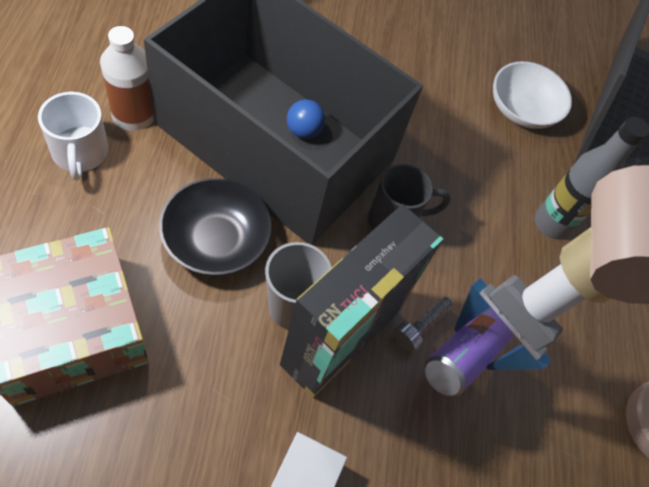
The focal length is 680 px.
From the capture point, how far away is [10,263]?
2.561 feet

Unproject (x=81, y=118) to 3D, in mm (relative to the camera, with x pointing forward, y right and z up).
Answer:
(961, -343, 176)

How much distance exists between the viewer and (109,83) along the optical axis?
0.911 m

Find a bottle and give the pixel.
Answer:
(126, 81)

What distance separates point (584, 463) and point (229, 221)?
0.555 metres

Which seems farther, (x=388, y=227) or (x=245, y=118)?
(x=245, y=118)

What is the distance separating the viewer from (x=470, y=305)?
30.56 inches

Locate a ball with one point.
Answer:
(306, 119)

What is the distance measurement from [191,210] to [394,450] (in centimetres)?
41.2

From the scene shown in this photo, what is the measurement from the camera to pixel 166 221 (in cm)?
90.1

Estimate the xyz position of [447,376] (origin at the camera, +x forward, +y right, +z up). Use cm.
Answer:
(76.1, 13.7, -14.8)

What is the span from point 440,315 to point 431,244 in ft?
0.725

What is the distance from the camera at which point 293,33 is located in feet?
3.192

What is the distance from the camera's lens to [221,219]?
93.8cm

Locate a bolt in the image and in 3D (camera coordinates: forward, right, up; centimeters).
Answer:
(414, 331), at (86.2, 11.4, -11.1)

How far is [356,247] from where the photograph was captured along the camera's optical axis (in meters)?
0.711

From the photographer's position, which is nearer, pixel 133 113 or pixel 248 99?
pixel 133 113

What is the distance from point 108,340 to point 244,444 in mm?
201

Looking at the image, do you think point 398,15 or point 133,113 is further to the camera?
point 398,15

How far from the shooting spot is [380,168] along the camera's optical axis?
0.987 meters
